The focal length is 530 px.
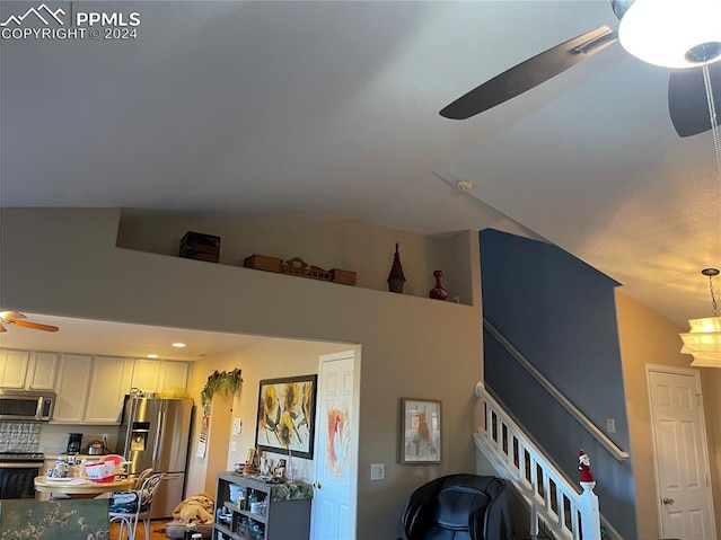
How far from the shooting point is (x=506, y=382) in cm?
628

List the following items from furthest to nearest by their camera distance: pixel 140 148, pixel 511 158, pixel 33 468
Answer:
pixel 33 468 > pixel 511 158 > pixel 140 148

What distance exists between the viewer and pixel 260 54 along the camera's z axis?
6.76 feet

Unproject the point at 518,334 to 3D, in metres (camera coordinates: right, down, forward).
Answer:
(1.87, 0.76, 6.26)

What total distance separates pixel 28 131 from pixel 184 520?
5.37 metres

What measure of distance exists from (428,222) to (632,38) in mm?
3711

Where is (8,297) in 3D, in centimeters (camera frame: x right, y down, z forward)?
(-204, 16, 306)

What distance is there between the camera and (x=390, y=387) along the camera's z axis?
448 centimetres

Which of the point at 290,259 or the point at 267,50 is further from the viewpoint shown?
the point at 290,259

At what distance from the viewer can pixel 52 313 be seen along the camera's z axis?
319cm

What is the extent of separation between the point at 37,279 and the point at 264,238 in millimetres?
1780

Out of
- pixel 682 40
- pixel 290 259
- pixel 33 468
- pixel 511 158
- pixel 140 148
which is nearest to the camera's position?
pixel 682 40

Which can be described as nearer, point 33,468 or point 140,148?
point 140,148

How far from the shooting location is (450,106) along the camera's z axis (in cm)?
186

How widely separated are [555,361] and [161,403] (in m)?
5.33

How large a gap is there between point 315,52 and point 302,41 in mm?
102

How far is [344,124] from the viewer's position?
2869 millimetres

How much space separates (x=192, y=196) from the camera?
3557 mm

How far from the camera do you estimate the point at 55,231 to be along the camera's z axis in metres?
3.27

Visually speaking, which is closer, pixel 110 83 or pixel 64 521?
pixel 110 83

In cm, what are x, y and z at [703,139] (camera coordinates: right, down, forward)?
(205, -78, 316)

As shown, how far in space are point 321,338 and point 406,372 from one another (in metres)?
0.87

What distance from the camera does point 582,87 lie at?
9.79 ft
